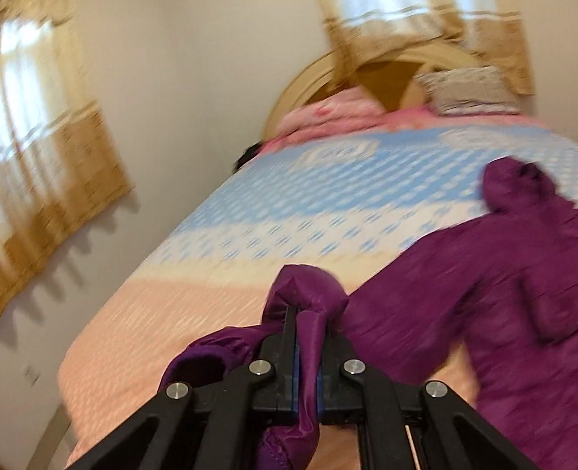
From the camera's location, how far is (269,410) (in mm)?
61

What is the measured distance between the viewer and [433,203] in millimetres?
513

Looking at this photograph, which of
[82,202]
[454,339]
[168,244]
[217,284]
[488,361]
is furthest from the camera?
[82,202]

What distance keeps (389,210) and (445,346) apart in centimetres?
35.7

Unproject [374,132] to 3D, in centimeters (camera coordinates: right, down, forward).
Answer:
(39.8, -48.8, 116.3)

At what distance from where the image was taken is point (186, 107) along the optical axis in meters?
1.905

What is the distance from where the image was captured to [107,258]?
1.290 meters

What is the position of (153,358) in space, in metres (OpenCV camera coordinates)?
(-0.226, 0.200, 0.369)

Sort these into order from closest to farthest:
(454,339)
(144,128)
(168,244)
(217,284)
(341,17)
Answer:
(454,339), (217,284), (168,244), (341,17), (144,128)

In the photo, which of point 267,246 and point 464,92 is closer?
point 267,246

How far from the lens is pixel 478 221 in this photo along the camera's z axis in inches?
14.40

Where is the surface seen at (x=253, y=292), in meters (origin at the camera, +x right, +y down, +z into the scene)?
(-0.062, 0.100, 0.454)

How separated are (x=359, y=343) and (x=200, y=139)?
2.211 metres

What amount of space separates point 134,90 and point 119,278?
1.230m

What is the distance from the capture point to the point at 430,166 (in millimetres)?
676

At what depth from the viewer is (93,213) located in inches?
46.32

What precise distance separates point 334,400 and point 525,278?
342mm

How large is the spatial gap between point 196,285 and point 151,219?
4.349 feet

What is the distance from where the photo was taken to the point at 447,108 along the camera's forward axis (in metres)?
1.182

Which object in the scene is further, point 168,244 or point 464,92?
point 464,92

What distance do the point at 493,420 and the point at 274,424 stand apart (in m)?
0.230

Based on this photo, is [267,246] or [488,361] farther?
[267,246]

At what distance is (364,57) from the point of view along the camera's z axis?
54.93 inches
